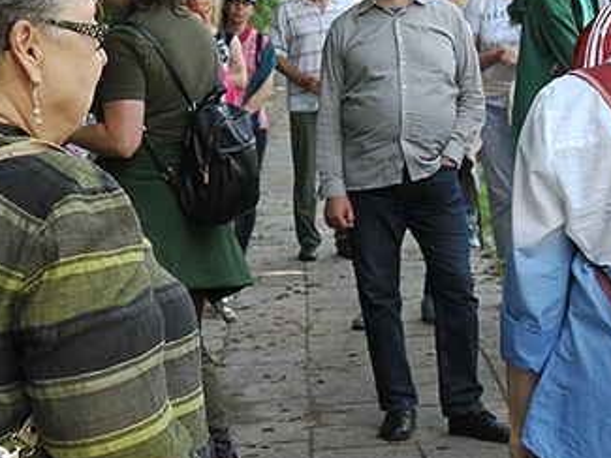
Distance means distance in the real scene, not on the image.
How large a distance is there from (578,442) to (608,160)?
54 cm

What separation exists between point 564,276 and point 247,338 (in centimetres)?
540

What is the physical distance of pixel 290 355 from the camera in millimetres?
7736

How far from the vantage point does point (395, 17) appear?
20.7ft

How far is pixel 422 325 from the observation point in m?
8.15

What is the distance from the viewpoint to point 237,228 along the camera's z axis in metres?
9.46

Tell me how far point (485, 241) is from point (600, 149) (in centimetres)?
836

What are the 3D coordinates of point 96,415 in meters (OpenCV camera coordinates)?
(-0.30, 0.27, 2.17)

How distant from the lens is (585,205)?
279cm

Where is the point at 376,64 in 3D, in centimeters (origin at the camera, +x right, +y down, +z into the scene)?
(30, -69, 627)

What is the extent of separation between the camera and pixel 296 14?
10500 millimetres

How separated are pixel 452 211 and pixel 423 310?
199 centimetres

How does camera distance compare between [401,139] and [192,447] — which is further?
[401,139]

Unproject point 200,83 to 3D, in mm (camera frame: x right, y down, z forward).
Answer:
(-360, -499, 5137)

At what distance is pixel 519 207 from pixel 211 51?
100 inches

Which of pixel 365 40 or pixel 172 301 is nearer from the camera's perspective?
pixel 172 301

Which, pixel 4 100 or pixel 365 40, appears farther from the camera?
pixel 365 40

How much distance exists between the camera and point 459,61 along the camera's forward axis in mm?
6443

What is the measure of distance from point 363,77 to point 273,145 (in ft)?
45.3

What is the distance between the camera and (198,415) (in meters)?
2.40

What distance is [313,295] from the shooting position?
30.3 ft
